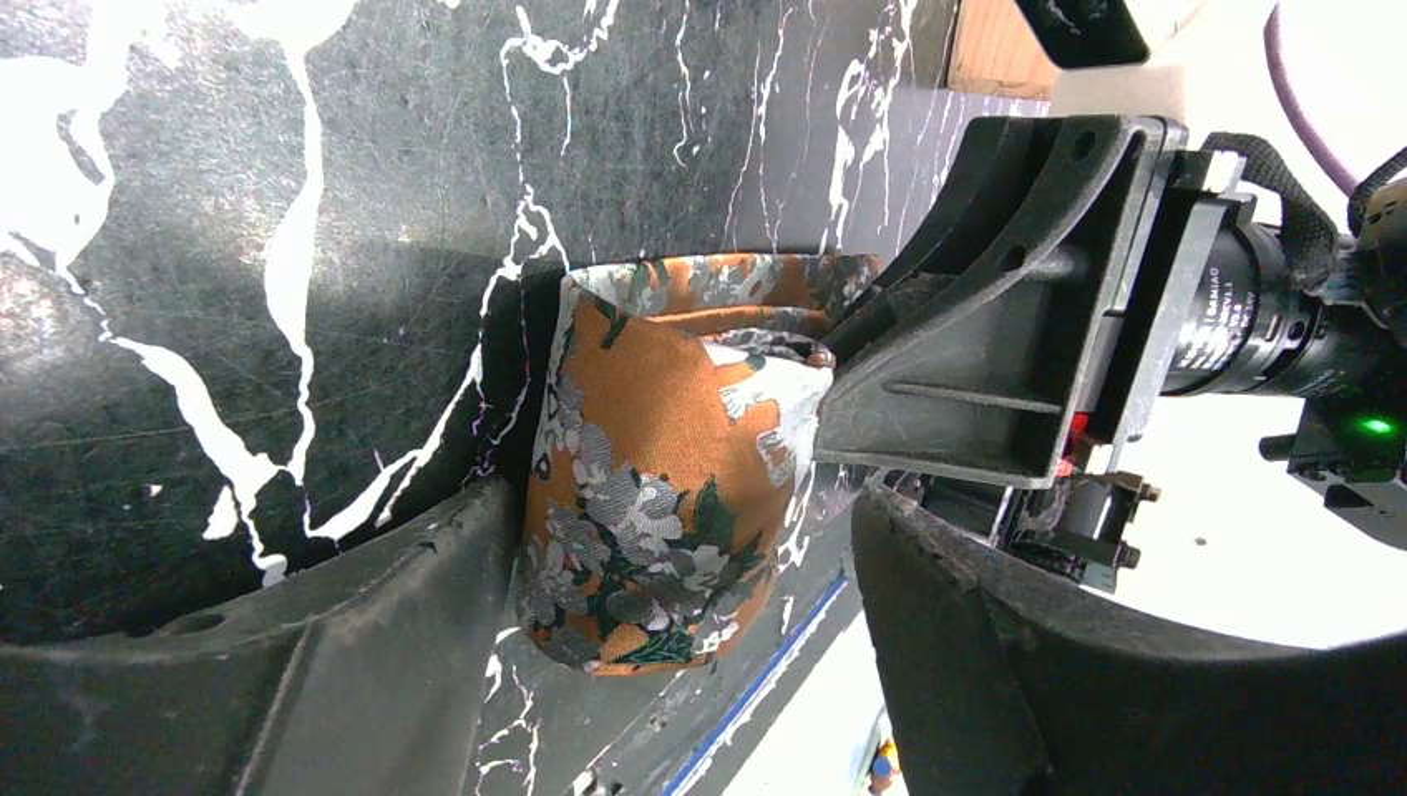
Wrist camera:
[request] how wide would u say the fabric at (691, 364) is
[inches]
[reply] 2.0 in
[request] Could you estimate how far the fabric at (691, 364) is from the camera (inches)?
[reply] 4.6 in
